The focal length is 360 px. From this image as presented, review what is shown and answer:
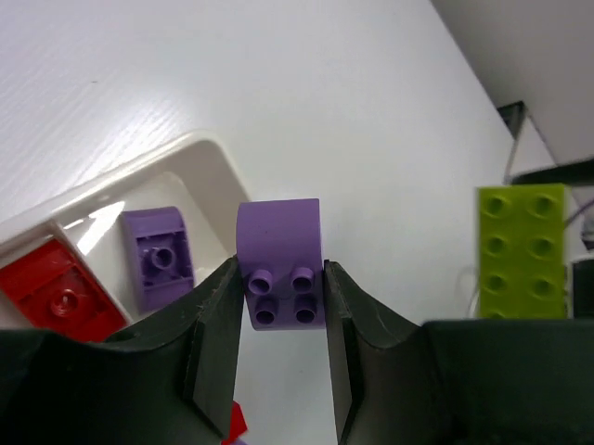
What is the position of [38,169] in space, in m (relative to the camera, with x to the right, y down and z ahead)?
(-0.147, -0.030, 0.202)

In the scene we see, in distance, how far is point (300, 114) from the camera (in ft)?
1.038

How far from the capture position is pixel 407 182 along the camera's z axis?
398mm

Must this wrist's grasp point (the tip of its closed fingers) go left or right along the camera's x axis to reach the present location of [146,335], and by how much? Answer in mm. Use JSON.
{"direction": "left", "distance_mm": 25}

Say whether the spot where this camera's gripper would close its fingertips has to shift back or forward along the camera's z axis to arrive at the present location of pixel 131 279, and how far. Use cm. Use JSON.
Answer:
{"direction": "forward", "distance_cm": 7.3}

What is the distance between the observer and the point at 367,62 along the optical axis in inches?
14.74

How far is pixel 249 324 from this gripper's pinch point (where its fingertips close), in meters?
0.138

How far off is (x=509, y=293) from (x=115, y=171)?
0.182m

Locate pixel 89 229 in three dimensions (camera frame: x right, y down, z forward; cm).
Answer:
(-12.3, 0.4, 21.1)

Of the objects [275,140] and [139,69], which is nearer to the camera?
[139,69]

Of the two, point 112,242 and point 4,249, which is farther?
point 112,242

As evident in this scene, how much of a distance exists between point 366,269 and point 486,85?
41.6cm

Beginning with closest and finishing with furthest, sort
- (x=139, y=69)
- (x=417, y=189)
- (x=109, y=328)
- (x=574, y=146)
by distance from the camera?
(x=109, y=328), (x=139, y=69), (x=417, y=189), (x=574, y=146)

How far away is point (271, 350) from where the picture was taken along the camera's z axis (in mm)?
280

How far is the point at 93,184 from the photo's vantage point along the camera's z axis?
0.166 meters

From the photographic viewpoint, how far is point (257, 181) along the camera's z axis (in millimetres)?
286

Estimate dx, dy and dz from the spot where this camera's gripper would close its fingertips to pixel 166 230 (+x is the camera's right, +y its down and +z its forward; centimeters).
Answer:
(-7.3, -1.4, 6.6)

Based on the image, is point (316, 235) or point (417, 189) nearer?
point (316, 235)

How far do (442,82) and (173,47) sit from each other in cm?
34.1

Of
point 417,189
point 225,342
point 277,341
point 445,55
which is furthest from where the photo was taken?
point 445,55

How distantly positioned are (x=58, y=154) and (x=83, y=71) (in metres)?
0.054

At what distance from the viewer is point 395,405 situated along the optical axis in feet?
0.170

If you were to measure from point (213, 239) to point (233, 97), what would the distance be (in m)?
0.111

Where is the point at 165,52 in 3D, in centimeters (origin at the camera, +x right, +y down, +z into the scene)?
(-9.4, -11.9, 25.1)

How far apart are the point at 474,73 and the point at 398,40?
22.4cm

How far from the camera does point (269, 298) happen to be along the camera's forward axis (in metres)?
0.140

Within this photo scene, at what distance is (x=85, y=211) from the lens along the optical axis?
209 millimetres
